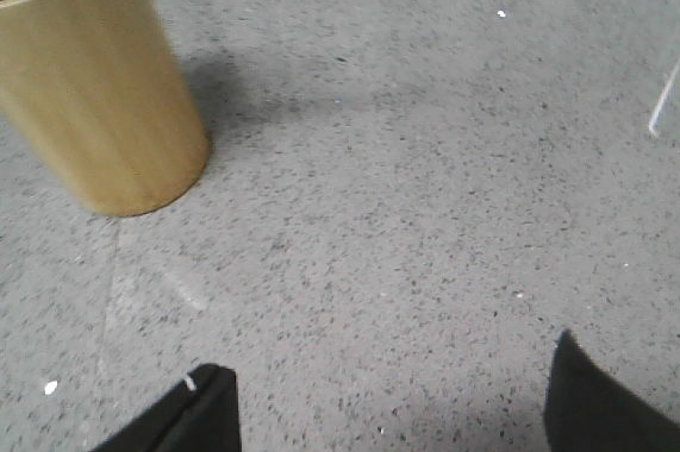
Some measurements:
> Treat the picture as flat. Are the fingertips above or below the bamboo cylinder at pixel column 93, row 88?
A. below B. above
A.
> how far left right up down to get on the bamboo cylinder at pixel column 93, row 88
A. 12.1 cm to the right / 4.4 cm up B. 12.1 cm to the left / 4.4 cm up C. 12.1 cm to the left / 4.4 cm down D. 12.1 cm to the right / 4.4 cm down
B.
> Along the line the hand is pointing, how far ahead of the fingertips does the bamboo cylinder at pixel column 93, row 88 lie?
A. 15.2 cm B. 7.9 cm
A.
